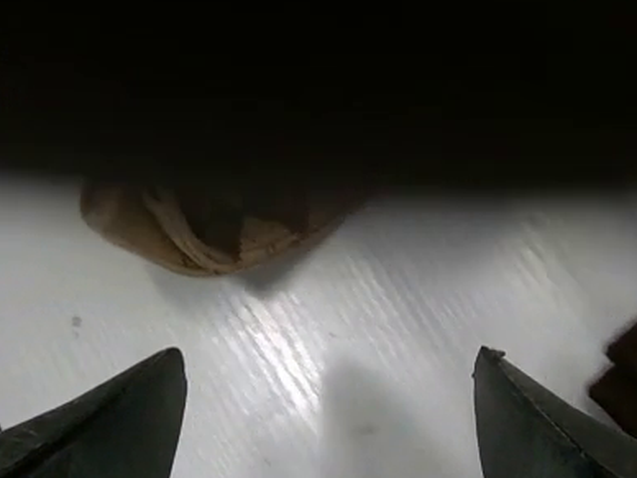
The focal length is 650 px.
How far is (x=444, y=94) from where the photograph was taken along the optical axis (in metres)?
0.217

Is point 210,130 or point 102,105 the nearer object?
point 102,105

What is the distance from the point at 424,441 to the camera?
195 millimetres

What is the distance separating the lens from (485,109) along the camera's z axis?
0.213 meters

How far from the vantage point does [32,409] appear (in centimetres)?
23.4

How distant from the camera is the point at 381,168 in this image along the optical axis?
218 millimetres

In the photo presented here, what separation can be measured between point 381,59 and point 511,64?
0.043 meters

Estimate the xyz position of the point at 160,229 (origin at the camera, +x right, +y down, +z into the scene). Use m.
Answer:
(-0.044, -0.003, 0.185)

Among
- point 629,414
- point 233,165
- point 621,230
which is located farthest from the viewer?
point 233,165

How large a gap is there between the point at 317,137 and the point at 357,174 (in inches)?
0.73

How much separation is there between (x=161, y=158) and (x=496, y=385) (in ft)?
0.404

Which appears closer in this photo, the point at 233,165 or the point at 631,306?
the point at 631,306

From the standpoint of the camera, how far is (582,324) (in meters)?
0.191

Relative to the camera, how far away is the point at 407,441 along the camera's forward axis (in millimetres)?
197

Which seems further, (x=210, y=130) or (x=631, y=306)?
(x=210, y=130)

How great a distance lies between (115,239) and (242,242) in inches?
1.53

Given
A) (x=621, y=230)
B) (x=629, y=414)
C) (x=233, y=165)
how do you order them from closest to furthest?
(x=629, y=414)
(x=621, y=230)
(x=233, y=165)

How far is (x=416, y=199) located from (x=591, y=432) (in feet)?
0.421

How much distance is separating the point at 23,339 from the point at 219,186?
0.325 feet

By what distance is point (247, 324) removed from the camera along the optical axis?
0.719 feet

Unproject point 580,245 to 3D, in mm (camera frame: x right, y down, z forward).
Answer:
(81, 2, 196)

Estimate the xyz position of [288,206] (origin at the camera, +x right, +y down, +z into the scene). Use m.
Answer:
(-0.010, -0.011, 0.214)

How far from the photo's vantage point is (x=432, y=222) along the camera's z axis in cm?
21.0
